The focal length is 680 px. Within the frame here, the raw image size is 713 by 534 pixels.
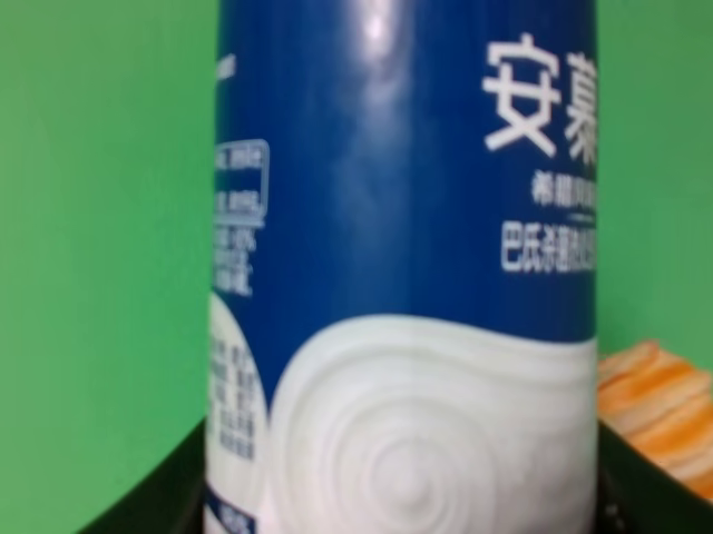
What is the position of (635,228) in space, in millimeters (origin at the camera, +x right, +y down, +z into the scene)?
(100, -12, 244)

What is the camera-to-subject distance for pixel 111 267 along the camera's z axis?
212 mm

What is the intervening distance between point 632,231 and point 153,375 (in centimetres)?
17.0

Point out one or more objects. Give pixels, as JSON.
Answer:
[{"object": "bottle", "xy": [407, 223]}]

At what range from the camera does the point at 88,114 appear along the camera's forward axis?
9.02 inches

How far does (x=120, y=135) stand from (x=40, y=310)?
0.208ft

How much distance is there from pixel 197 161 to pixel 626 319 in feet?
0.508

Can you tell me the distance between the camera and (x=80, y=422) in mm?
195

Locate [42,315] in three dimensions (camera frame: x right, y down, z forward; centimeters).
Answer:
(-9.4, 1.6, 20.5)

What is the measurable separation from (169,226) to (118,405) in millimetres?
58

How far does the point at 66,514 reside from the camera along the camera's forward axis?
183 millimetres

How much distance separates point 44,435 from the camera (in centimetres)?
19.3

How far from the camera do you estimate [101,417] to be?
0.196 metres

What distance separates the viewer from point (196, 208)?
221mm

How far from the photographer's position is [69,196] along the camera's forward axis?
218 mm
